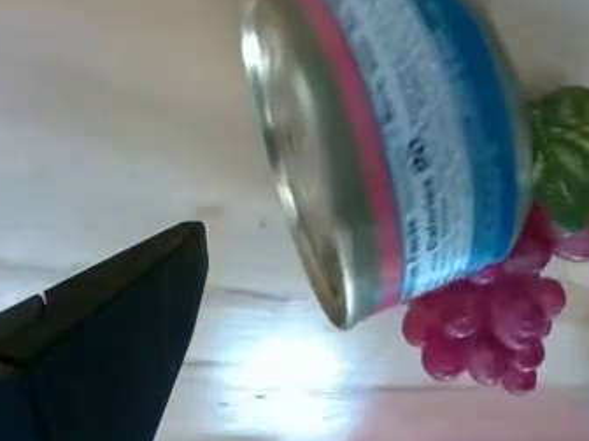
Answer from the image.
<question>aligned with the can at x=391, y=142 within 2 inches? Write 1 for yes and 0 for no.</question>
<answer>1</answer>
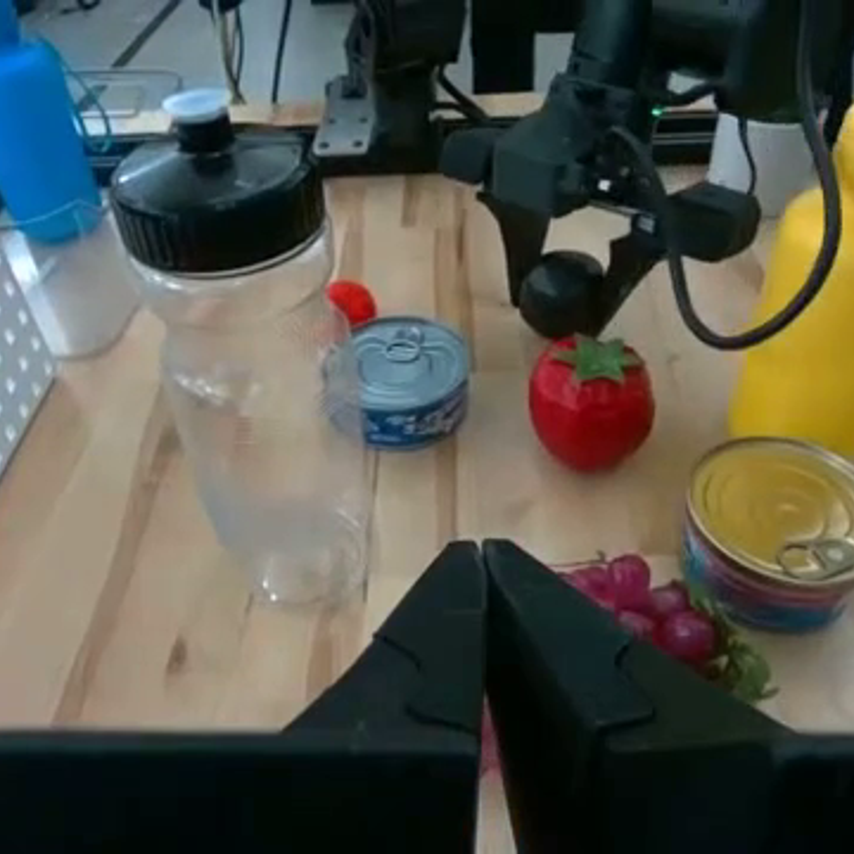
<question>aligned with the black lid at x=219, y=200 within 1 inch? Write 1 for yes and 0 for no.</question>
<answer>0</answer>
